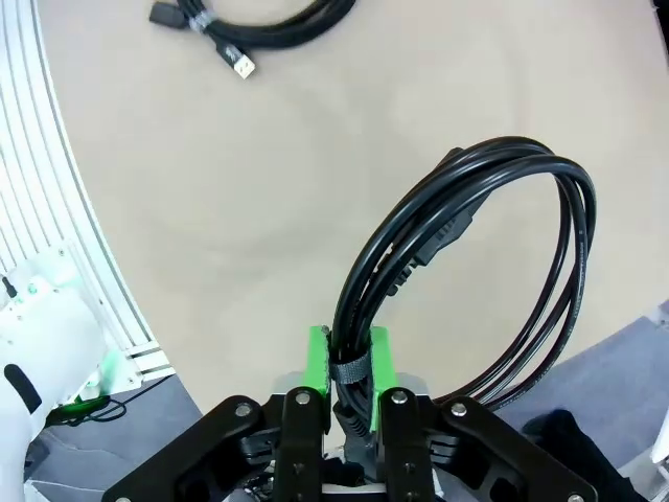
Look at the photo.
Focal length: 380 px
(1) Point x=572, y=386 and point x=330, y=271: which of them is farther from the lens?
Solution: point x=572, y=386
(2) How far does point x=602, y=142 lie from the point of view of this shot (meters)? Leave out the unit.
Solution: 0.278
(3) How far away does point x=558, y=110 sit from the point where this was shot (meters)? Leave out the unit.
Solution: 0.266
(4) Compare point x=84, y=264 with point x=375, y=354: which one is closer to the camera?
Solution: point x=375, y=354
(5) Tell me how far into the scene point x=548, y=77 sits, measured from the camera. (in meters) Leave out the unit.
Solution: 0.256
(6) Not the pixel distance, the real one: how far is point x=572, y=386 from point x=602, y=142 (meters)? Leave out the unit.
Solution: 1.691
